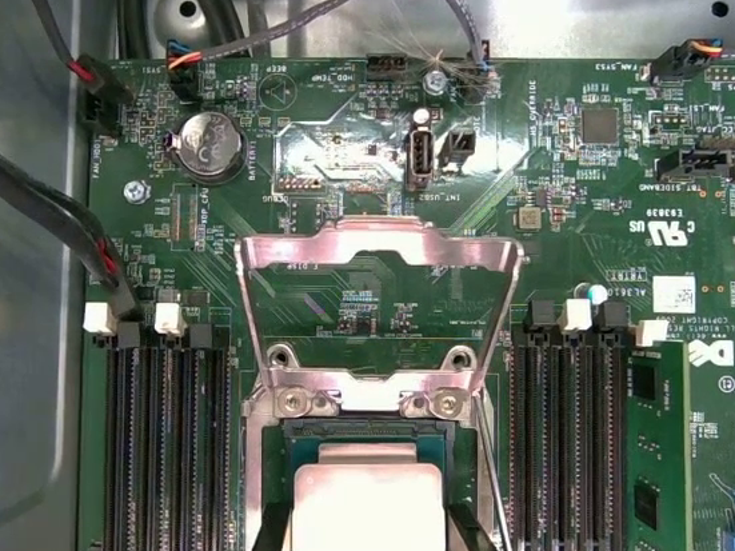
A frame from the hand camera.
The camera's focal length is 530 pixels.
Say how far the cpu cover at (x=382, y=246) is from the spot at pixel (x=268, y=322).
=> 6.5 centimetres
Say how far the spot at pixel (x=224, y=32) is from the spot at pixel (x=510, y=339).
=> 14.1 centimetres
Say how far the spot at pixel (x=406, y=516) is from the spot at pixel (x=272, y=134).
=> 12.1 centimetres
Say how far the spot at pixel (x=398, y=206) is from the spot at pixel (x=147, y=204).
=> 8.0 centimetres
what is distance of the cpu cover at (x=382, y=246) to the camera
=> 11.1 centimetres
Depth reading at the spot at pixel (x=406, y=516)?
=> 14.2 centimetres
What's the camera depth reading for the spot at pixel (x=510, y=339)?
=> 16.2 centimetres
